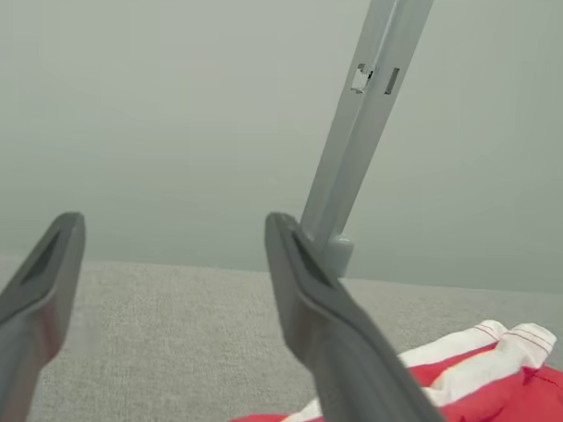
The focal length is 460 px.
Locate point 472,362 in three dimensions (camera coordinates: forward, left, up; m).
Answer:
(0.339, -0.123, -0.100)

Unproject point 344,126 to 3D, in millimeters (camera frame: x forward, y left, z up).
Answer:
(653, -82, 114)

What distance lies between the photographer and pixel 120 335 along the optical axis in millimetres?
289

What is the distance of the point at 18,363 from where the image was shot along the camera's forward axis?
64 millimetres

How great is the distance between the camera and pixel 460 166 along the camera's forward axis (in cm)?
73.4

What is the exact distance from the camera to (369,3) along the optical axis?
0.576 m

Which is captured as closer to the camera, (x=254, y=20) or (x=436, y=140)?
(x=254, y=20)

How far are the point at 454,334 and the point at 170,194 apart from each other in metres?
0.394

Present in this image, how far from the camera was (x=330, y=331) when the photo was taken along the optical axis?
7.9 cm

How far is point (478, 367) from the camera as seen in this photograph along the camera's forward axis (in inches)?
13.07

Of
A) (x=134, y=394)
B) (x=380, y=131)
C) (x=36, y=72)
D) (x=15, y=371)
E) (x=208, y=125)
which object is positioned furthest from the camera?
(x=380, y=131)

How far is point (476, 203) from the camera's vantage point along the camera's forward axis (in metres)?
0.775

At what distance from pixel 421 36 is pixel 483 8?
78 millimetres

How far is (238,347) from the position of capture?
31.4 centimetres

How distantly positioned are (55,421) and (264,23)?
1.594 feet

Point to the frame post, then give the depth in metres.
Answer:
(381,68), 0.625 metres

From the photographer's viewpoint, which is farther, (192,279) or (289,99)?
(289,99)

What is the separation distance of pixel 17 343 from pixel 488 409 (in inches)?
11.96
